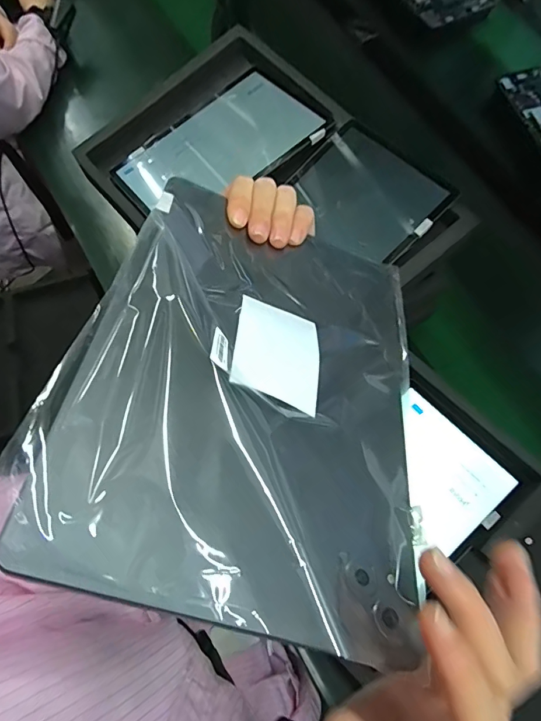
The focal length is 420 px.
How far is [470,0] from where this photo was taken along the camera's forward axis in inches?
42.58

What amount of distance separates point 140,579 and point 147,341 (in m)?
0.101

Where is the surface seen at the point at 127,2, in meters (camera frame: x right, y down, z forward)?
(-0.324, -0.764, 1.010)

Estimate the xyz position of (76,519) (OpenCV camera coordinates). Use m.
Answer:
(-0.070, 0.057, 0.137)

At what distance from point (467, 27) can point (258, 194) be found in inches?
41.32

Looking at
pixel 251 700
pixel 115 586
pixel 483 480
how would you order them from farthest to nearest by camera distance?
pixel 483 480, pixel 251 700, pixel 115 586

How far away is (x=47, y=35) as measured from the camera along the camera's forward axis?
883 mm

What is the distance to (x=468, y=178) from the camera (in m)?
1.000

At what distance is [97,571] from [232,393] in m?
0.088

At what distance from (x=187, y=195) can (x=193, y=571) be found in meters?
0.228

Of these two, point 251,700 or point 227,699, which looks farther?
point 251,700

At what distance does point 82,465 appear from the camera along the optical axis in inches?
5.88

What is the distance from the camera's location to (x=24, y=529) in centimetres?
12.8

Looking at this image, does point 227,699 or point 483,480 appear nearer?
point 227,699

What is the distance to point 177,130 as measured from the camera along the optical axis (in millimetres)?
615

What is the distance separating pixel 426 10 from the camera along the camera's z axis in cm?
104.8

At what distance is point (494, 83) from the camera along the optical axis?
1014 mm

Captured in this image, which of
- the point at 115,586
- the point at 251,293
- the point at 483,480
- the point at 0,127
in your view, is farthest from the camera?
the point at 0,127

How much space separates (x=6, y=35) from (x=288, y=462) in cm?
110.8

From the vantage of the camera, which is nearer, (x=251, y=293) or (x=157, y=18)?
(x=251, y=293)

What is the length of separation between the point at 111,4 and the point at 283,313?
3.662 ft

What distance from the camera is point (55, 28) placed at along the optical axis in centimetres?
88.3

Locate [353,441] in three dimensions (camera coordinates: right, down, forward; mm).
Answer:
(39, 42, 213)
